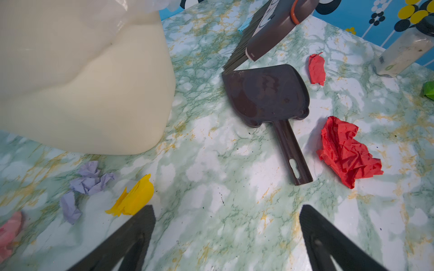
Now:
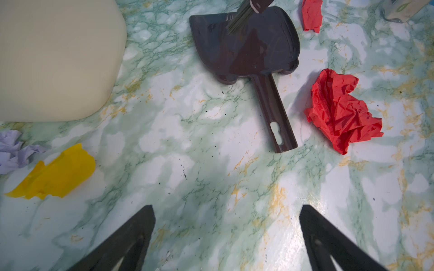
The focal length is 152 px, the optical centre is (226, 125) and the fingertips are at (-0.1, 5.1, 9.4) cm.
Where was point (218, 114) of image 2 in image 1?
[246, 151]
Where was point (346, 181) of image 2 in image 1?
[355, 212]
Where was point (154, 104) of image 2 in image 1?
[196, 142]
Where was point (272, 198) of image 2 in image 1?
[294, 224]
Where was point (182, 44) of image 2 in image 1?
[216, 94]
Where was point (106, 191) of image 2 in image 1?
[162, 212]
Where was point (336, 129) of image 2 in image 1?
[343, 167]
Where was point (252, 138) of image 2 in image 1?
[275, 172]
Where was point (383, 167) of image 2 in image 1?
[386, 200]
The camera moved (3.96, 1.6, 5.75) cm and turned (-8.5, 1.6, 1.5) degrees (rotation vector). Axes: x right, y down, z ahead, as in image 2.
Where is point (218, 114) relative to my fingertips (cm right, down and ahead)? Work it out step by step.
Match in image 1: (246, 151)
Lens distortion: small
With the camera's turn undone = (246, 151) rotated by (8.5, -1.6, -1.5) degrees = (242, 128)
Disparity in x = 242 − 218 = 24 px
Pixels from centre = 242 − 226 = 16 px
Depth = (focal length × move right − pixels from centre × move ahead) / disparity = (152 × 3.96 − 16 × 5.75) / 24 = (601.92 − 92) / 24 = 509.92 / 24 = 21.2 cm
Right of the camera = (x − centre x) × depth / focal length = (218 − 226) × 21.2 / 152 = -1.1 cm
Down from the camera = (y − centre y) × depth / focal length = (114 − 125) × 21.2 / 152 = -1.5 cm
Offset = (right, down, depth) − fingertips = (-1.1, -1.5, 21.2) − (-0.1, 5.1, 9.4) = (-1.0, -6.6, 11.8) cm
Is that point where the fingertips would close? no
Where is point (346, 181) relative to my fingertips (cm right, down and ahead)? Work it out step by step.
Match in image 1: (355, 212)
Lens distortion: small
With the camera's turn undone = (355, 212) rotated by (8.5, -1.6, -1.5) degrees = (341, 180)
Disparity in x = 341 − 346 = -5 px, too small to triangulate
Depth ≈ 18.4 cm
Right of the camera ≈ 14.5 cm
Down from the camera ≈ 6.4 cm
Offset = (right, down, depth) − fingertips = (14.5, 6.4, 18.4) − (-0.1, 5.1, 9.4) = (14.6, 1.3, 9.0) cm
Is that point where the fingertips would close? no
